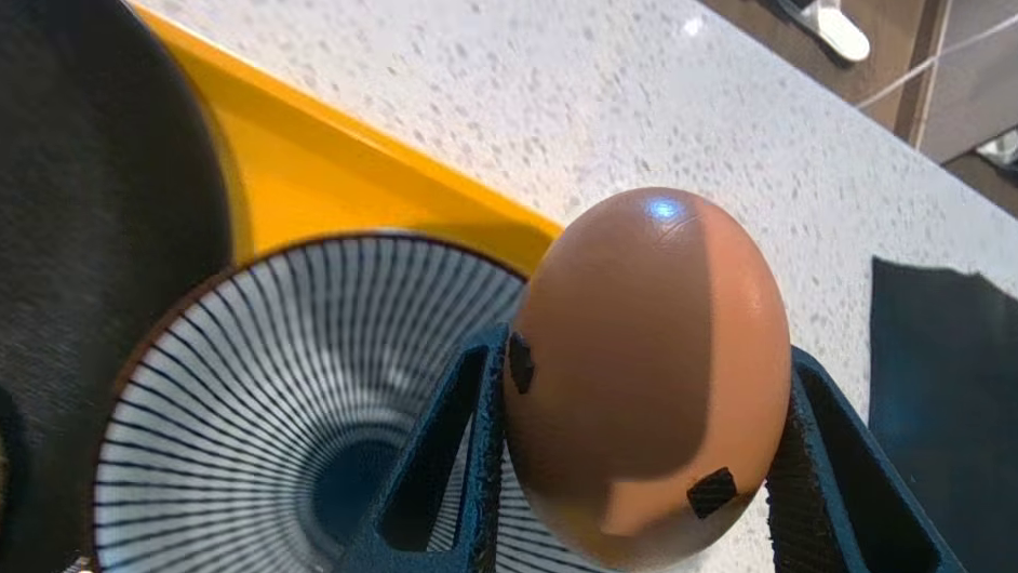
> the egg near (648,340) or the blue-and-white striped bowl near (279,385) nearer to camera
egg
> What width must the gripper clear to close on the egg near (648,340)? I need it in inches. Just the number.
1.6
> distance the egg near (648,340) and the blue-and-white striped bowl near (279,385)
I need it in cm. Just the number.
11.7
